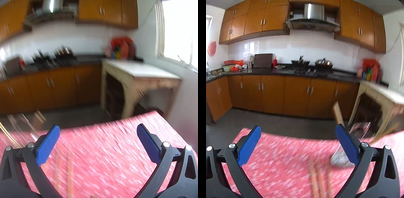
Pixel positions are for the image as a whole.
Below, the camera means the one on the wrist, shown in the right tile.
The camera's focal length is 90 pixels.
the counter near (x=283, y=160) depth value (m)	0.30
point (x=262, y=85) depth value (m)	1.33
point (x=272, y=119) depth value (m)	1.46
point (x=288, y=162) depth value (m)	0.29
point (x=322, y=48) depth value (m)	1.60
